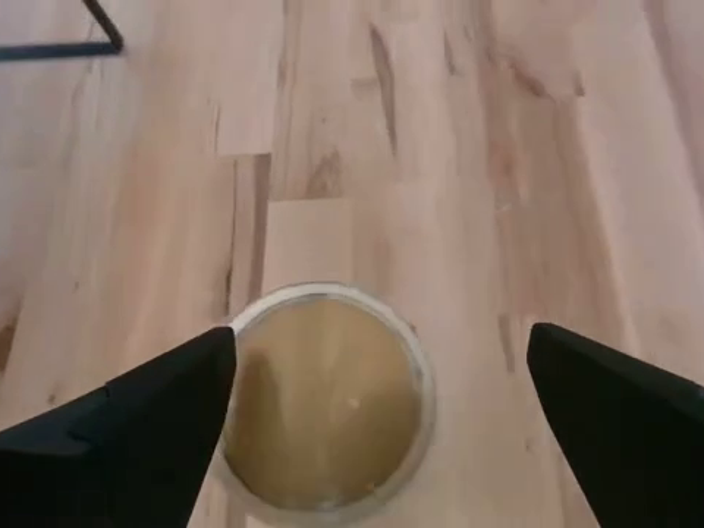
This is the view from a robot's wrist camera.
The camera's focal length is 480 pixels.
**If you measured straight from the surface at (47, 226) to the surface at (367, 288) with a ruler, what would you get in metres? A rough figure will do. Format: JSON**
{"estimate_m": 0.19}

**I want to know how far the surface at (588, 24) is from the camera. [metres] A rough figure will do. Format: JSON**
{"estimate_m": 0.29}

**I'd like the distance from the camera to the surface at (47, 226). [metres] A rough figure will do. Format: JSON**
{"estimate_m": 0.27}

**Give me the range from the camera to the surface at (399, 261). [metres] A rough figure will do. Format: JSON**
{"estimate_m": 0.24}

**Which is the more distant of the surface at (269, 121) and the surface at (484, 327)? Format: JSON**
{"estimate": "surface at (269, 121)"}

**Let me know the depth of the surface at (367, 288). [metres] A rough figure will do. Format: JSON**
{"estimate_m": 0.24}

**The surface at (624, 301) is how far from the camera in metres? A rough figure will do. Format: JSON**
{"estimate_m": 0.23}

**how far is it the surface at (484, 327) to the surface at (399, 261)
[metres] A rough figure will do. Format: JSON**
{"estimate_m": 0.05}

